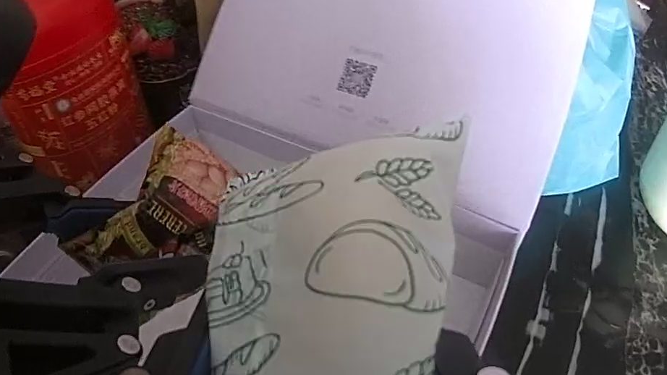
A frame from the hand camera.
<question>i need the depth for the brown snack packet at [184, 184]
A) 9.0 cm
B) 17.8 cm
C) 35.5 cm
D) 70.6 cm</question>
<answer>B)</answer>
